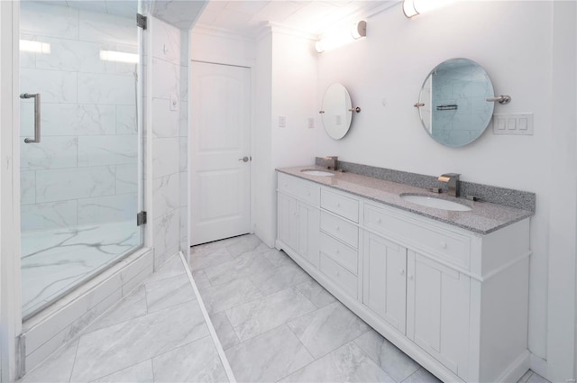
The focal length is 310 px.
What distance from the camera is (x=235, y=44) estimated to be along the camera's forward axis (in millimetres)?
3219

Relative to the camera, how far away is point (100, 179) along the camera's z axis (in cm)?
287

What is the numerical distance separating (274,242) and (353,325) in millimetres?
1418

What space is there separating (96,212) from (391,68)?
281 cm

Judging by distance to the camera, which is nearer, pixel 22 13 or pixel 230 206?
pixel 22 13

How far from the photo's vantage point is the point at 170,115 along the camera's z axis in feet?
7.92

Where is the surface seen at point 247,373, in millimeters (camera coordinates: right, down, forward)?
(-204, 904, 1533)

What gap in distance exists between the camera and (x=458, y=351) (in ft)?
4.56

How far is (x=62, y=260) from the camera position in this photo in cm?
197

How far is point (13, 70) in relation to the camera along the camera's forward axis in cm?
118

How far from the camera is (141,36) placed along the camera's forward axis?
2.16 meters

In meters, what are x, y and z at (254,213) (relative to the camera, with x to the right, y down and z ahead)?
(-0.39, 0.25, 3.54)

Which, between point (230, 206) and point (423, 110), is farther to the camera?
point (230, 206)

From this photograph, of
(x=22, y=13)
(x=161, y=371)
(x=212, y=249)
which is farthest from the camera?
(x=212, y=249)

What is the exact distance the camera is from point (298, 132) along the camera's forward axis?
10.6 feet

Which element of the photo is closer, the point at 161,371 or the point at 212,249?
the point at 161,371

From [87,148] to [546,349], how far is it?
3519 millimetres

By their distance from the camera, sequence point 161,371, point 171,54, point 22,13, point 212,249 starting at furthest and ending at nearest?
point 212,249
point 171,54
point 22,13
point 161,371

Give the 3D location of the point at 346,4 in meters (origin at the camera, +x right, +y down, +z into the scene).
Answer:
(0.46, -1.49, 2.46)

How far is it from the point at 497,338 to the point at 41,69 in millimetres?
3410

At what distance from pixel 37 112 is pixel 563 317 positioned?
2.60 m

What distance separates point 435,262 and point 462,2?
5.07 ft

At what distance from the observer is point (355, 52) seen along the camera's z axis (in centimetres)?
270
